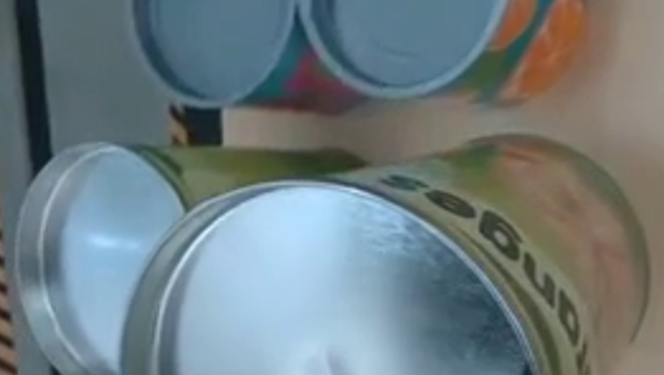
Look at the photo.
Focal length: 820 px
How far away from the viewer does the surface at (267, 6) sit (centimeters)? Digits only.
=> 24.6
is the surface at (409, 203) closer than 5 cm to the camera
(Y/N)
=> N
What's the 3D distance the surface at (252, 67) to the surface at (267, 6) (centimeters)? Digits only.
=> 1.8
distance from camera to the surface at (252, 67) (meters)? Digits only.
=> 0.249
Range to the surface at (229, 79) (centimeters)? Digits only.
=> 25.4
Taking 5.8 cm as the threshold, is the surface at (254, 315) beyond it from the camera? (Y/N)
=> Y
